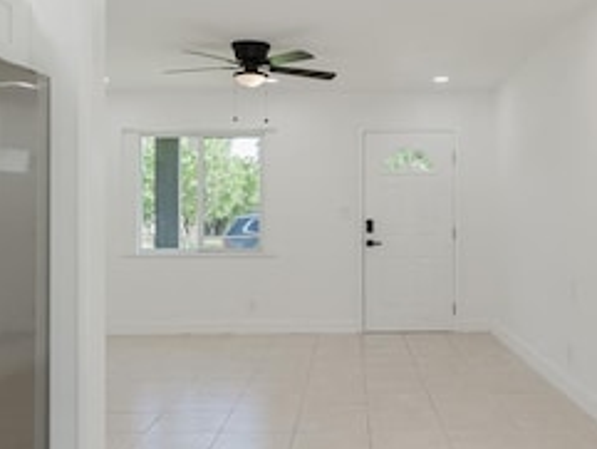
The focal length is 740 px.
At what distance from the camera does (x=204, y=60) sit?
639cm

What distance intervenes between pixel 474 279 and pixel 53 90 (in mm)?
5250

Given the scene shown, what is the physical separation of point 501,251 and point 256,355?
265cm

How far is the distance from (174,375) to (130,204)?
2.46 meters

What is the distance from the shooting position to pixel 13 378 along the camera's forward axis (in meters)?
3.08

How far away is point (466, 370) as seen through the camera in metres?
5.86

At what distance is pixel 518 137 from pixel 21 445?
486cm

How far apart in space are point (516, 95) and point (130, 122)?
12.7 ft

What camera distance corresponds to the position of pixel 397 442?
4.08 m

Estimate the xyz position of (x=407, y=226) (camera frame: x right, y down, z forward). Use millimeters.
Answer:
(1165, 16, 7695)

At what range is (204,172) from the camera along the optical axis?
25.8 feet

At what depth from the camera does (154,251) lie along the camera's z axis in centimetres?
786

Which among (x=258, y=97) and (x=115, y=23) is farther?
(x=258, y=97)

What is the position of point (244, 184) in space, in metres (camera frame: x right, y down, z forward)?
(-0.53, -0.43, 7.85)

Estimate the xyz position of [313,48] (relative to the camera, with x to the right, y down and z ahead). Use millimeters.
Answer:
(137, -1370, 5737)

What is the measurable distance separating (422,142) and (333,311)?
1.98 metres

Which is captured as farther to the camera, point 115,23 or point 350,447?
point 115,23

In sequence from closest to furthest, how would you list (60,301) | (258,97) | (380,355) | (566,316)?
(60,301) < (566,316) < (380,355) < (258,97)

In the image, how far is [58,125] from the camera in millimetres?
3473

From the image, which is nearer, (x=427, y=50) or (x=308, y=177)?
(x=427, y=50)

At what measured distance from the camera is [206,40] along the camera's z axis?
5592mm

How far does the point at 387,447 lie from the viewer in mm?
3994

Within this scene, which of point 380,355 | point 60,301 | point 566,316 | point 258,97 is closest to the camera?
point 60,301
